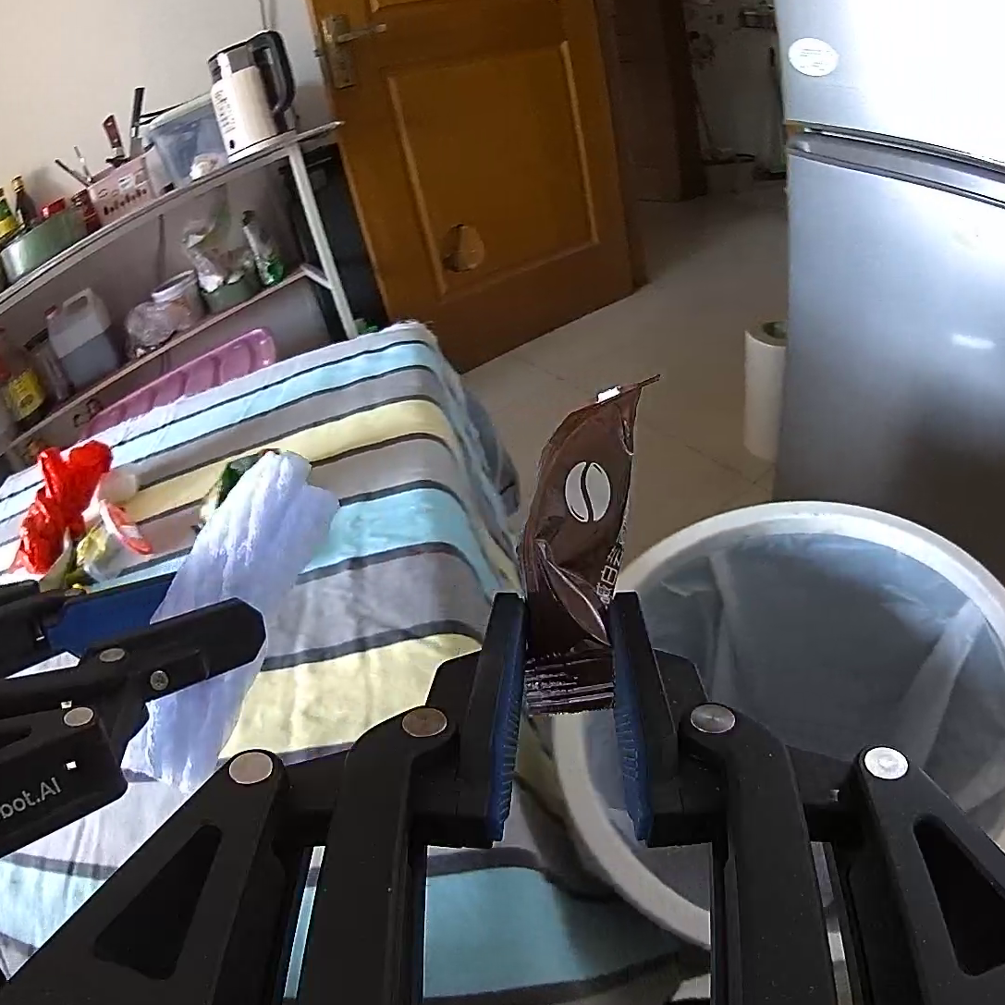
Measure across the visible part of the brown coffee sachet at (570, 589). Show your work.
True span ≈ 7.4 cm
Edge pixels: (553, 713), (596, 401)
Span in the image = √((596 - 553)² + (713 - 401)²) = 315 px
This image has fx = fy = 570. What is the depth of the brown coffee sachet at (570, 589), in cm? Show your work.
Depth = focal length · true span / span in the image = 570 · 7.4 / 315 = 13.4 cm
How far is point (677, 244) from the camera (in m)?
2.114
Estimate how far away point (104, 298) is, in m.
1.057
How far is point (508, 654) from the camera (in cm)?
9.7
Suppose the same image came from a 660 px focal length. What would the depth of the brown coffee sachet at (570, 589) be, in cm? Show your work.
Depth = focal length · true span / span in the image = 660 · 7.4 / 315 = 15.5 cm
